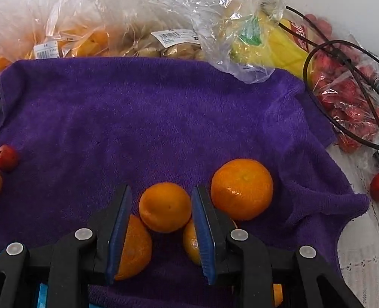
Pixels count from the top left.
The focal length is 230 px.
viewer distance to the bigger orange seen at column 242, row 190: 14 cm.
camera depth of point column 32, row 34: 21 cm.
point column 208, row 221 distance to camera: 9 cm.
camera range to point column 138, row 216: 15 cm.
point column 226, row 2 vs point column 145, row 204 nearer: Point column 226, row 2.
